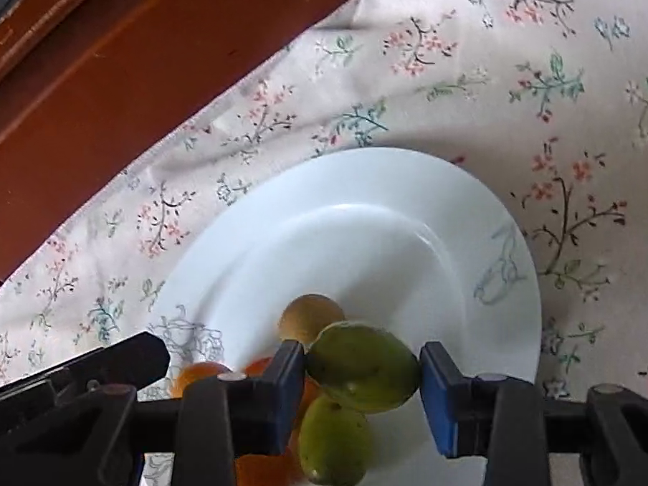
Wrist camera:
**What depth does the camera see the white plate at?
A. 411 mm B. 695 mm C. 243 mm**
C

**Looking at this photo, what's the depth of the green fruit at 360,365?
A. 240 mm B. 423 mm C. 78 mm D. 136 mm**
D

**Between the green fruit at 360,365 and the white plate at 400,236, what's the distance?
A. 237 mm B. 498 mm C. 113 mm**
C

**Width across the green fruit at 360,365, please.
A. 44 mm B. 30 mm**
B

